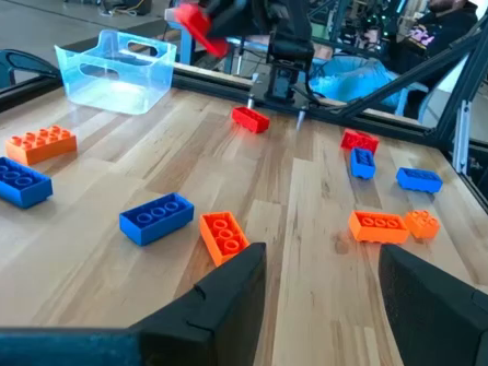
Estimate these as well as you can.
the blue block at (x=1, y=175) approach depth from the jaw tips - 23.1 cm
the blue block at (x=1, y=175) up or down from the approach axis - down
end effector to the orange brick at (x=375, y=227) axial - 28.7 cm
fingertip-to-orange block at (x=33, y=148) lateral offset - left by 30.8 cm
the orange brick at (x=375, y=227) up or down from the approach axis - down
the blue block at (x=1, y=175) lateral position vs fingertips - left by 29.8 cm
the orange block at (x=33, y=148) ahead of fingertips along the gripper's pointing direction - 29.4 cm
